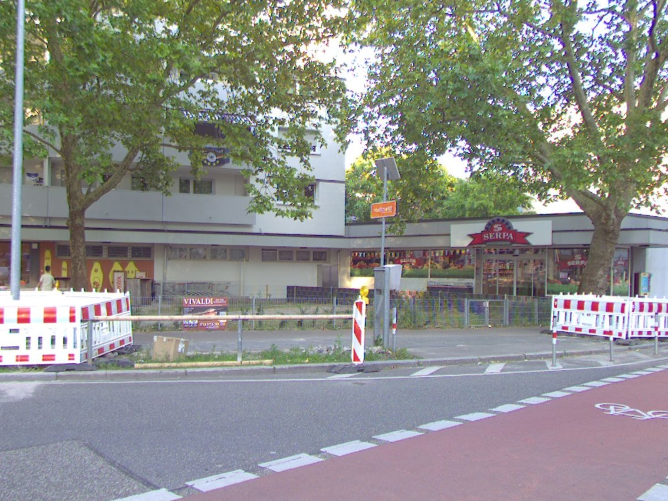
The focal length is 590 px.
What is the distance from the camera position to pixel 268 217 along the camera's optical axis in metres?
31.1

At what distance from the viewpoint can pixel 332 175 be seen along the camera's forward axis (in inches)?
1291

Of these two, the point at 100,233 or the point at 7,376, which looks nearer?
the point at 7,376

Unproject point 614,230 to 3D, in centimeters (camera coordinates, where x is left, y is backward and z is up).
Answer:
(-996, -2313, 65)

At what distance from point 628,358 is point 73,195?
1844cm

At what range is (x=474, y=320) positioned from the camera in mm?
19632

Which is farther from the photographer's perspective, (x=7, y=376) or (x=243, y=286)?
(x=243, y=286)

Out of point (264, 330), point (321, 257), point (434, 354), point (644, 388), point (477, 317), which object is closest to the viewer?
point (644, 388)

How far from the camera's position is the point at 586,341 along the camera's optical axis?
15389 millimetres

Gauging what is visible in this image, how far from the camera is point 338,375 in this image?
9.36 meters

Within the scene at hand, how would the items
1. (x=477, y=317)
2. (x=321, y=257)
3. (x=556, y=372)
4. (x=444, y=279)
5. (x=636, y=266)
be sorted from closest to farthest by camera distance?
1. (x=556, y=372)
2. (x=477, y=317)
3. (x=636, y=266)
4. (x=444, y=279)
5. (x=321, y=257)

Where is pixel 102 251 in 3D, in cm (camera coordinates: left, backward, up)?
(1135, -2748, 0)

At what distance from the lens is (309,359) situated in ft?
34.0

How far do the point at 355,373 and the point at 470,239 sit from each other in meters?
19.5

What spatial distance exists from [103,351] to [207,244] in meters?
20.4

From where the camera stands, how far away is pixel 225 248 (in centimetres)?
3046

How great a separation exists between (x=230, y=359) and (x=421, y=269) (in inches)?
881

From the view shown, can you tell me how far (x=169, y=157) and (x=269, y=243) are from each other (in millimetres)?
6860

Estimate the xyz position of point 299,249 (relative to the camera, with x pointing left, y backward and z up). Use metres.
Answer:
(1.95, -32.43, 0.04)

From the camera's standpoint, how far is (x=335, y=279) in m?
31.9

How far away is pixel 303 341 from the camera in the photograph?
13.0 meters

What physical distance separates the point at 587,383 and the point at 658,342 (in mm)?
8333

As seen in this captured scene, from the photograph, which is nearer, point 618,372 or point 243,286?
point 618,372
